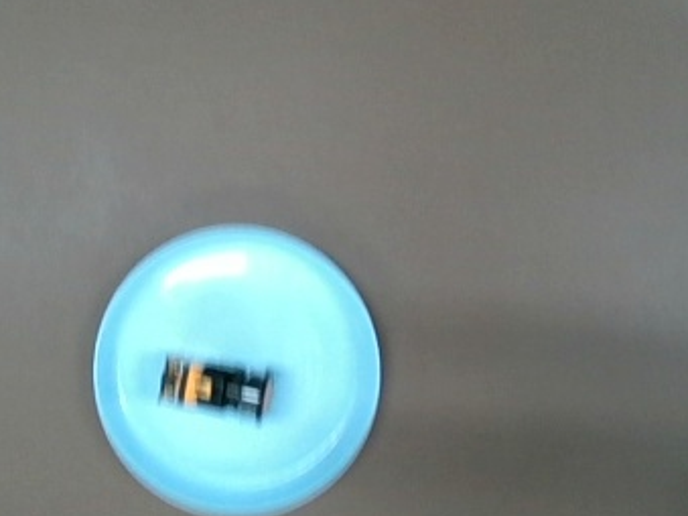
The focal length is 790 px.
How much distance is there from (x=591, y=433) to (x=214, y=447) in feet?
0.827

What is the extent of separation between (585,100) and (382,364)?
222mm

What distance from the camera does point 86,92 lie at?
20.63 inches

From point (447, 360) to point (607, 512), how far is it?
14.8cm

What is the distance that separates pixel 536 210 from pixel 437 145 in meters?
0.079

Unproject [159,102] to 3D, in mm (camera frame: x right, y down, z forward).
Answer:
(-125, -104, 526)

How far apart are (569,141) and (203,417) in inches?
12.03

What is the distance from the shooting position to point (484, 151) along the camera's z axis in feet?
1.750

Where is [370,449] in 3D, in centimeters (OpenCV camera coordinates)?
(1.7, 12.9, 52.6)

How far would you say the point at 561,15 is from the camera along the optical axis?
537 millimetres

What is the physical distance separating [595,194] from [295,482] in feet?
0.906

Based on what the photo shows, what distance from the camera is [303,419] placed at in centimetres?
51.8

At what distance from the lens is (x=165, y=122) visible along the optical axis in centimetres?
52.6

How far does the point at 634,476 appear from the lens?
53.2 cm

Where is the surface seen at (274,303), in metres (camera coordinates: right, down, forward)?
(-0.046, 0.030, 0.519)

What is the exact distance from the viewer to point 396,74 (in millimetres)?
532

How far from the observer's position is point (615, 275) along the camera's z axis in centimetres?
53.5

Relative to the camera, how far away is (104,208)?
52.3 cm
